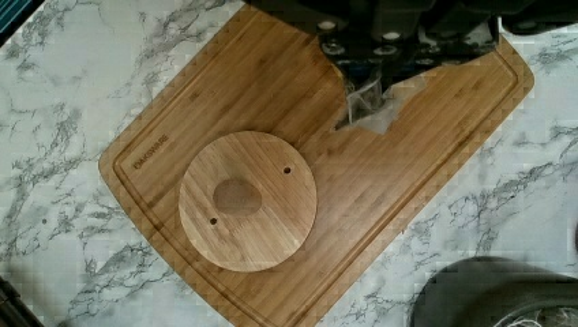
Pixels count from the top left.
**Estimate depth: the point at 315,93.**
45.7 centimetres.

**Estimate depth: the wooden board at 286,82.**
46.2 centimetres.

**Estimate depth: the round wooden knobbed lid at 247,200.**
37.4 centimetres.

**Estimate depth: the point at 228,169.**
43.0 centimetres.

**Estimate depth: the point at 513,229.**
43.8 centimetres.

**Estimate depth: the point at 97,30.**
51.5 centimetres.

